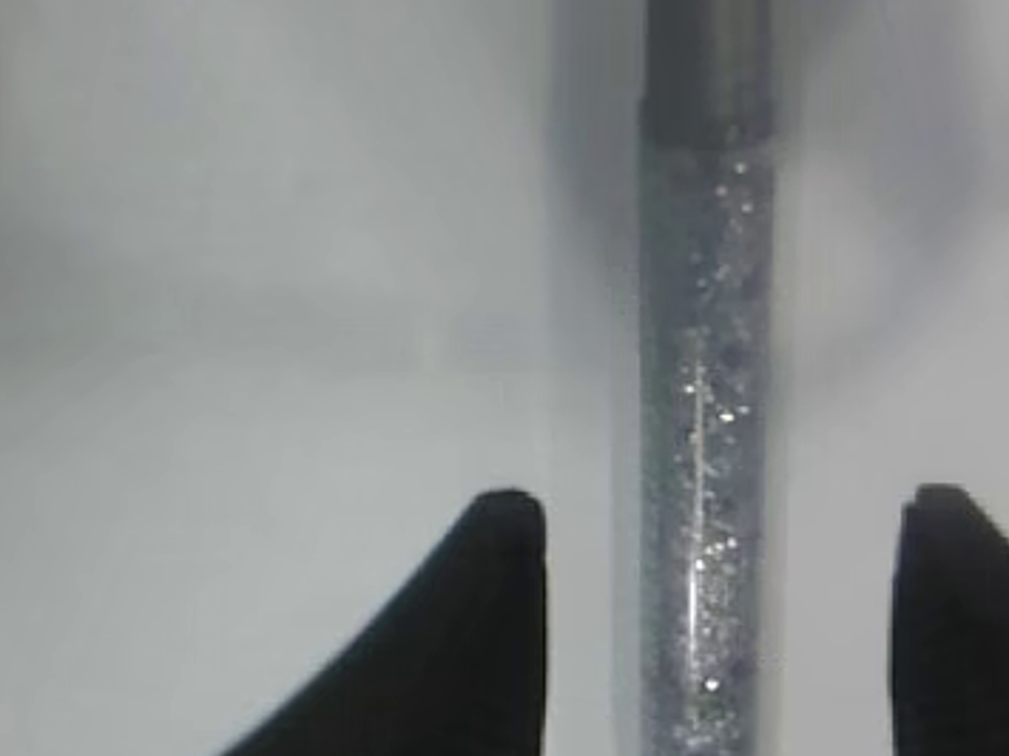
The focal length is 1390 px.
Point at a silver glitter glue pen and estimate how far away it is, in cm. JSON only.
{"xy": [709, 66], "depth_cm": 13.7}
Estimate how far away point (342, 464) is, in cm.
16.0
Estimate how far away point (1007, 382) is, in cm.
15.8
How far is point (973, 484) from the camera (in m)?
0.163
